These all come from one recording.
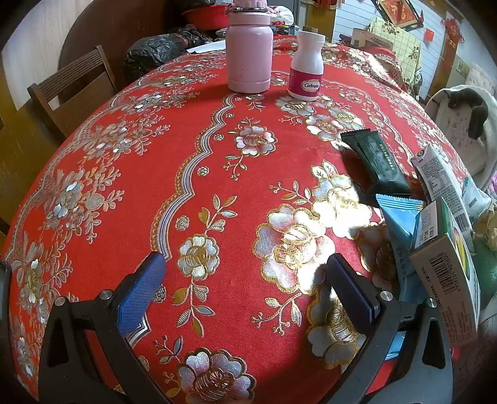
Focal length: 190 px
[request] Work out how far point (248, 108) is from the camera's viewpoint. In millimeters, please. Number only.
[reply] 224
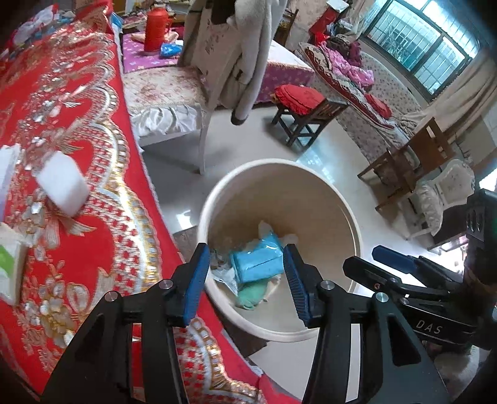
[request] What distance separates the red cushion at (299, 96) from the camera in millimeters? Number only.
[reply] 1095
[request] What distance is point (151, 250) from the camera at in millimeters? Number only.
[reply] 147
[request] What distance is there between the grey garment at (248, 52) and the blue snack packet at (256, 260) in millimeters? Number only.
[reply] 543
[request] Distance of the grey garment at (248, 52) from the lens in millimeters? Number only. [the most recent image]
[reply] 417
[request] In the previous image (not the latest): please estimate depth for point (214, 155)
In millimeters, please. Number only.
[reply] 170
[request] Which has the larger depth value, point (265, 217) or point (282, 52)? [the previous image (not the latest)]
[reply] point (282, 52)
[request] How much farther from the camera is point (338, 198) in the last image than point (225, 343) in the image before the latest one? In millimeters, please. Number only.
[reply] 220
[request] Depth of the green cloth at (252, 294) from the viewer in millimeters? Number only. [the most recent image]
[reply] 387
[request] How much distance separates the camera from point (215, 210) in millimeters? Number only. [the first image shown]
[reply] 136
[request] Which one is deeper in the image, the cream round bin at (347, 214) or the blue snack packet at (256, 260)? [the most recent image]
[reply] blue snack packet
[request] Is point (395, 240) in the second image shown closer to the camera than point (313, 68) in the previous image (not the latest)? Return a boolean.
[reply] false
